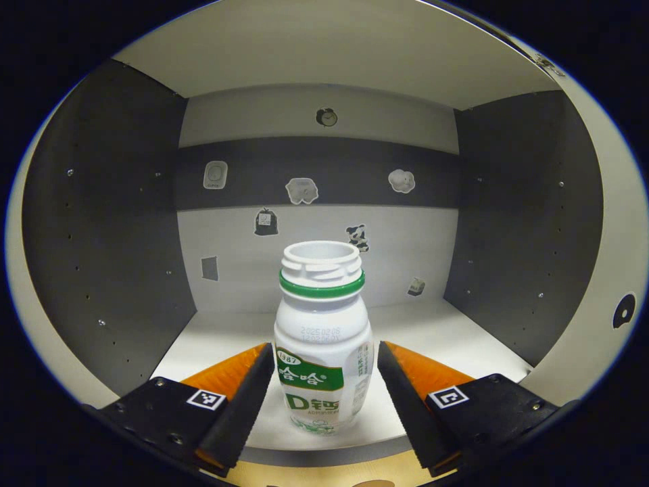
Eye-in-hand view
What's the distance to the point at column 394, row 333 from the camera position?
Answer:
Around 0.298 m.
What's the distance to the point at column 234, row 367 from the camera position?
Answer:
Around 0.101 m.
What's the distance to the point at column 196, row 353 from the camera position?
Answer:
Around 0.227 m.
What's the distance to the point at column 151, row 221 from the camera position?
Answer:
Around 0.221 m.
What's the distance to the point at column 437, row 199 from the camera position?
Answer:
Around 0.338 m.
What's the distance to the point at column 419, row 286 from the camera position?
Answer:
Around 0.384 m.
Check: the point at column 317, row 205 nearer than 0.42 m to camera? Reply YES or NO.
Answer:
YES.
I'd like to know the distance between the point at column 394, row 333 and the point at column 151, row 221.
Answer:
Around 0.399 m.
